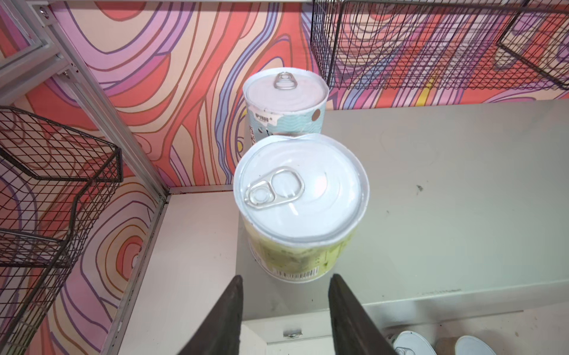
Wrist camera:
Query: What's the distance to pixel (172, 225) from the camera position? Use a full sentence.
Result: The estimated depth of pixel (172, 225) from the camera is 0.547 metres.
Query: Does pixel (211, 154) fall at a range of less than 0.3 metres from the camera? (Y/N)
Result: N
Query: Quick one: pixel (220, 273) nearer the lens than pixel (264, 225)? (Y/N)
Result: N
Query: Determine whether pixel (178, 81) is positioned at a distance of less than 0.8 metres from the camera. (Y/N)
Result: Y
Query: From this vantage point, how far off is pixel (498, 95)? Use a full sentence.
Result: Measured from the camera, pixel (498, 95) is 0.503 metres away.
